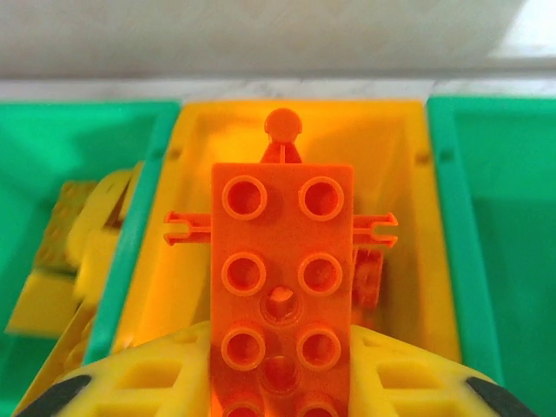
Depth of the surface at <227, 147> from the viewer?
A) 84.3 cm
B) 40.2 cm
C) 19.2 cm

C)

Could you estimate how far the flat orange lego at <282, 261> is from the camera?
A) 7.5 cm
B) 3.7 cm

A)

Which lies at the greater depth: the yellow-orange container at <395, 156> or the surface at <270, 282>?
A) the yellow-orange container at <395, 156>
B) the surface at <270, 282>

A)

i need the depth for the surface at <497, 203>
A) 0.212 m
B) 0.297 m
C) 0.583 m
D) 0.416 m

A)

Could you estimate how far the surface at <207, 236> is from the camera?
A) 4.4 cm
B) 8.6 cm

B)

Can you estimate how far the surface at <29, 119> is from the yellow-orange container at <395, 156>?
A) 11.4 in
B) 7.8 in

B)

